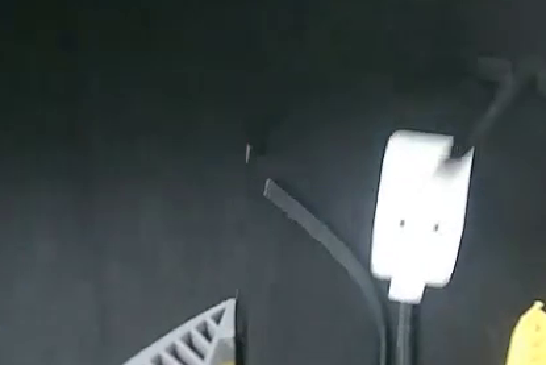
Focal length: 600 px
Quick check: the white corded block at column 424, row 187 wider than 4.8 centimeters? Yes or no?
no
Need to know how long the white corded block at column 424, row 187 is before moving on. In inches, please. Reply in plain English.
In real life, the white corded block at column 424, row 187 is about 2.4 inches long.
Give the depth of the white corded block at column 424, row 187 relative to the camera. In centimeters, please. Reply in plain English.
The distance from the camera to the white corded block at column 424, row 187 is 20.8 centimeters.
